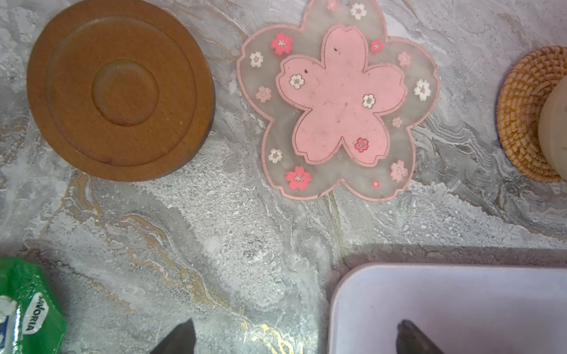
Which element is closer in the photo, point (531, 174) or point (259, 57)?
point (259, 57)

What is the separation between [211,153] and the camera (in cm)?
18.7

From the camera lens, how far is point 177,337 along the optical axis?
8.4 cm

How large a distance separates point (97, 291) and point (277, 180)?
14.2cm

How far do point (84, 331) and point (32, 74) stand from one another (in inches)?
6.22

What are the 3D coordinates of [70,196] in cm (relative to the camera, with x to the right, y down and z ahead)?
(-14.1, 1.2, 17.8)

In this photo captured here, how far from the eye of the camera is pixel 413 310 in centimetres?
19.8

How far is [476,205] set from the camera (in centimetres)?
20.8

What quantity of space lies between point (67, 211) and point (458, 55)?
1.015 ft

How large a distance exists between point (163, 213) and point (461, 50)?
259 millimetres

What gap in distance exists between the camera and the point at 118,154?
0.565ft

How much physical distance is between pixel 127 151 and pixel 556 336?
0.376m

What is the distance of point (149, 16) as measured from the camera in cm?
17.4

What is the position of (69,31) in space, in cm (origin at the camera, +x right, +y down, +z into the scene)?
(-13.1, -8.4, 16.9)

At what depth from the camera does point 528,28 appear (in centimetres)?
21.3

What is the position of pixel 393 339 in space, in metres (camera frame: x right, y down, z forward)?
(0.088, 0.122, 0.197)

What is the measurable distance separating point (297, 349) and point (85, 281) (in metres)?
0.157

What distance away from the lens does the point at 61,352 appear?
177 mm

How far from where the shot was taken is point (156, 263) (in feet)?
0.601

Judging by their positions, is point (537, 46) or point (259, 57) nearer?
point (259, 57)
